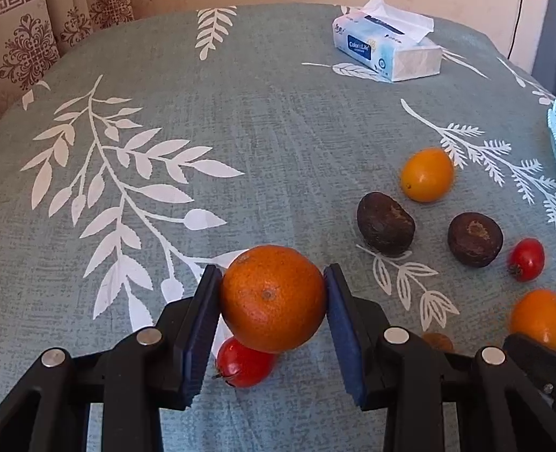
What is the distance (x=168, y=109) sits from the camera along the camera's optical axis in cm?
30.3

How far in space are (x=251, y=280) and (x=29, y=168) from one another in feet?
0.873

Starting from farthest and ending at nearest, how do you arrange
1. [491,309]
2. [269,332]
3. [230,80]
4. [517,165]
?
[230,80] → [517,165] → [491,309] → [269,332]

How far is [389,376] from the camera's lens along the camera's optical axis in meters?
0.070

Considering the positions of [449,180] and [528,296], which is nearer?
[528,296]

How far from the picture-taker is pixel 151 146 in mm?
269

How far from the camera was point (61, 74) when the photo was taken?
1.195 feet

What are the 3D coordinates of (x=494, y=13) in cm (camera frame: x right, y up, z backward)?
(93.0, 86.2, -95.3)

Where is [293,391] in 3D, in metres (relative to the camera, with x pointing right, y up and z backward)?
(0.008, -0.082, -0.150)

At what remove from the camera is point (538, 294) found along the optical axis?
0.435 feet

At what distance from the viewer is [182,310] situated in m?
0.090

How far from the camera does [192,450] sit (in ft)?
0.415

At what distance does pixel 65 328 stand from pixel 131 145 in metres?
0.171

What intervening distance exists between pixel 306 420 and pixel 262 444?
0.080 ft

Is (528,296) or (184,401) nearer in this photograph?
(184,401)

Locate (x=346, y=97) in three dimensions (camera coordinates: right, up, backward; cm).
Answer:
(7.0, 12.9, -31.3)

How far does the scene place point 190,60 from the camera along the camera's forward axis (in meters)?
0.374

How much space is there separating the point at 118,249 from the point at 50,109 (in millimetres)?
241

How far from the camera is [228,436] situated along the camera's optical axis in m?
0.133

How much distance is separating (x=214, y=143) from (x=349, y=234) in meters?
0.139

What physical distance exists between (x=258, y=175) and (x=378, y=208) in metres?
0.097

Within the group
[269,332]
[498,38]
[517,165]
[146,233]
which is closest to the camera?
[269,332]

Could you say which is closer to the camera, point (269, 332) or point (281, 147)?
point (269, 332)
